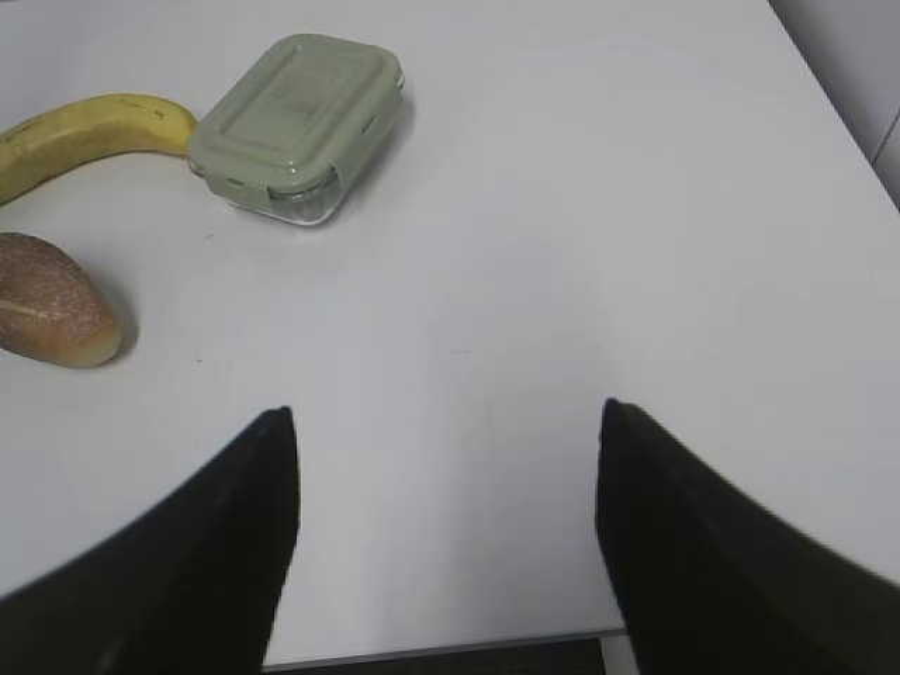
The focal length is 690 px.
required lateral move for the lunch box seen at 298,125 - left
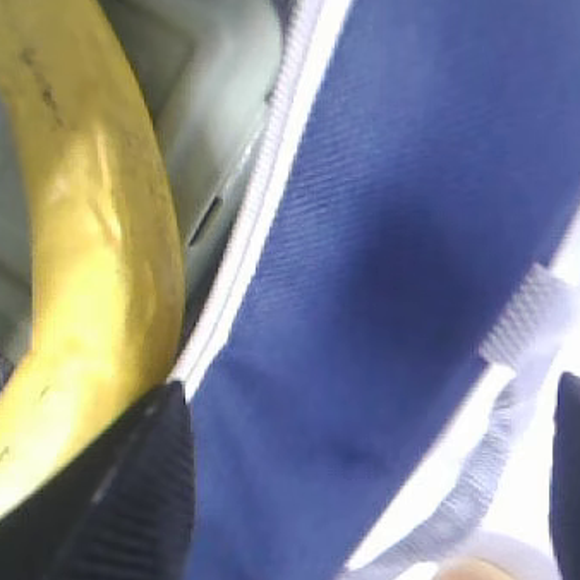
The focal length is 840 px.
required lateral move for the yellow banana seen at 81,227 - left
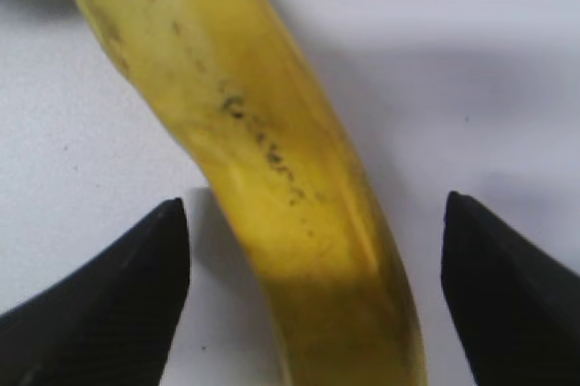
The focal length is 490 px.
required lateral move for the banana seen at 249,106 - left
